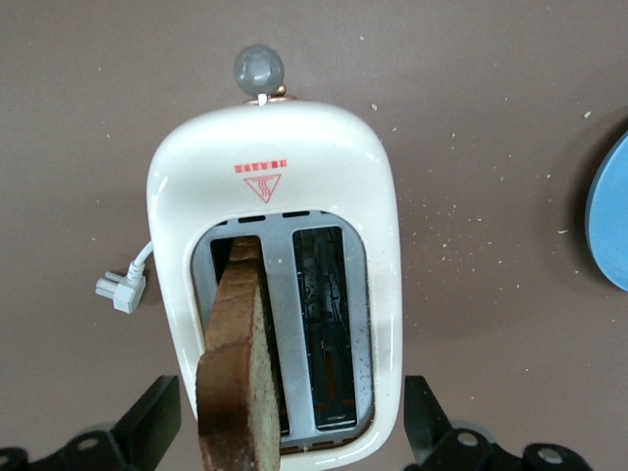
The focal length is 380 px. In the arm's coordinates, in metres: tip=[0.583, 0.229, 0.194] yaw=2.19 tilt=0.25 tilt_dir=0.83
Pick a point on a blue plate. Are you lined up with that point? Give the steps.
Blue plate: at (606, 203)
Spot straight below the gripper: (293, 325)
Offset right in the picture ≈ 0.299 m
Offset up in the picture ≈ 0.023 m
Picture right, in the arm's axes = (cos(yaw), sin(yaw)) = (cos(2.19), sin(2.19)) = (-0.580, 0.814)
Picture up, in the arm's axes = (-sin(yaw), cos(yaw)) = (-0.814, -0.580)
Move = offset right * picture right + offset up * picture up = 0.299 * (-0.580, 0.814) + 0.023 * (-0.814, -0.580) = (-0.192, 0.230) m
Goal = tip + move = (0.583, 0.229) + (-0.192, 0.230) = (0.391, 0.459) m
Length of the move = sqrt((-0.192)^2 + 0.230^2) = 0.300 m
Lined up (within 0.02 m)? 0.300 >= 0.02, so no
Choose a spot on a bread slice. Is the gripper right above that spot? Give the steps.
Bread slice: at (236, 382)
Spot straight below the gripper: (293, 325)
Offset right in the picture ≈ -0.021 m
Offset up in the picture ≈ 0.015 m (measured parallel to the ground, though from here the point appears below the landing spot)
Picture right, in the arm's axes = (cos(yaw), sin(yaw)) = (cos(2.19), sin(2.19)) = (-0.580, 0.814)
Picture up, in the arm's axes = (-sin(yaw), cos(yaw)) = (-0.814, -0.580)
Move = offset right * picture right + offset up * picture up = -0.021 * (-0.580, 0.814) + 0.015 * (-0.814, -0.580) = (0.000, -0.026) m
Goal = tip + move = (0.583, 0.229) + (0.000, -0.026) = (0.583, 0.203) m
Length of the move = sqrt(0.000^2 + (-0.026)^2) = 0.026 m
Lined up (within 0.02 m)? 0.026 >= 0.02, so no
